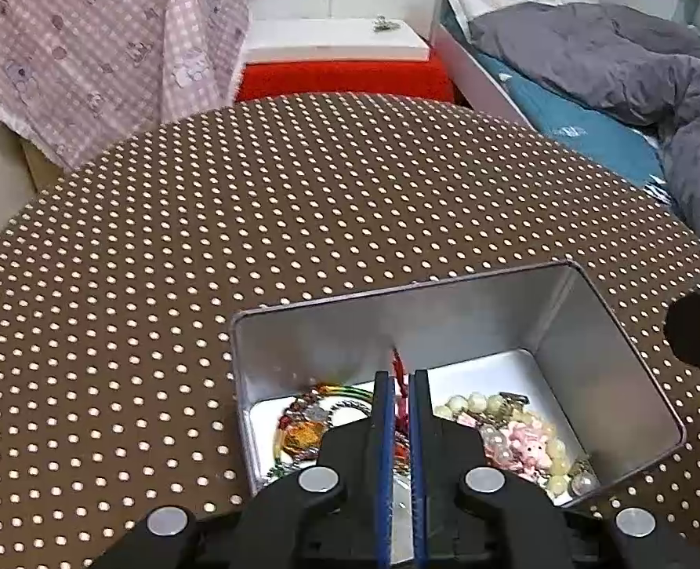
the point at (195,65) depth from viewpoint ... 80.1 cm
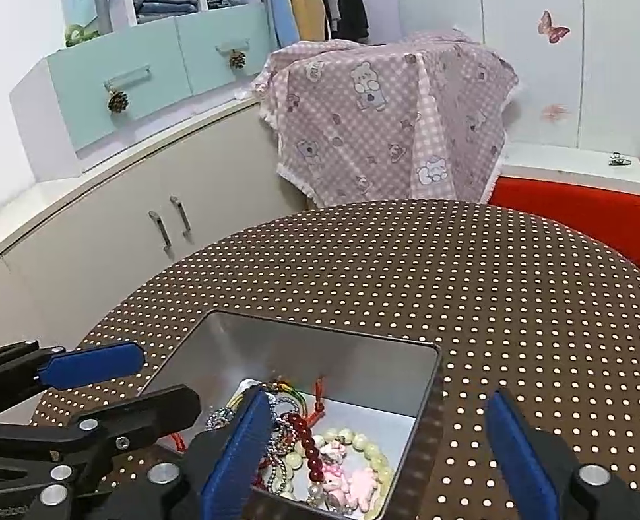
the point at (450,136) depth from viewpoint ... 97.6 cm
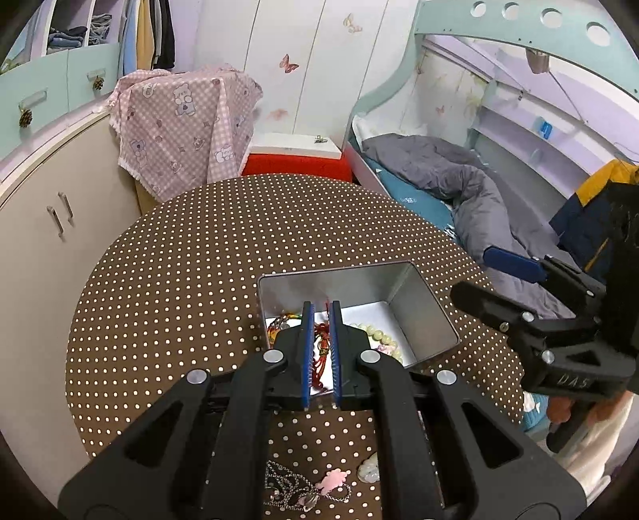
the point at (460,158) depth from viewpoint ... 134.2 cm
